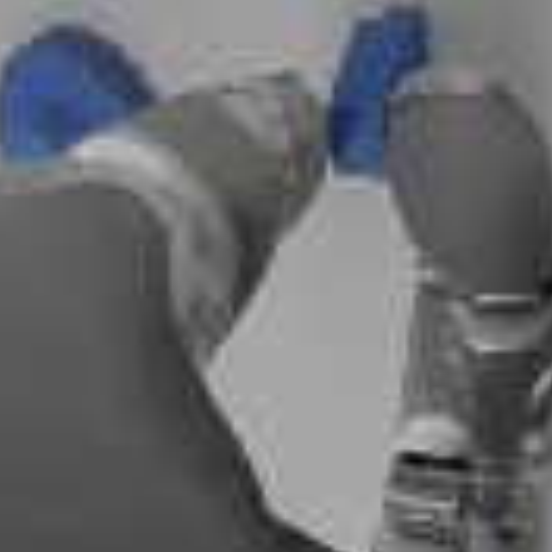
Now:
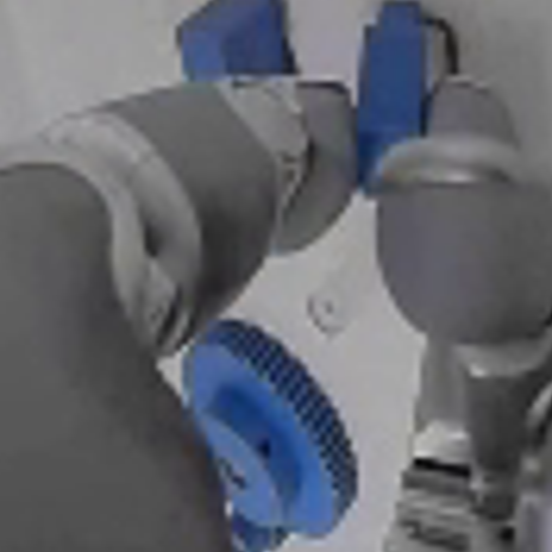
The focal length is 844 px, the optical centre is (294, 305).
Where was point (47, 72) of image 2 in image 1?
out of view
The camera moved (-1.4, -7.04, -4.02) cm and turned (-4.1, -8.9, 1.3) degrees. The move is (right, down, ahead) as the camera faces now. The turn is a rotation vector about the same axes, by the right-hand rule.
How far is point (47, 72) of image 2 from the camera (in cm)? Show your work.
Same point in image 1: out of view, so can't triangulate
Depth by eye ≈ 23.5 cm
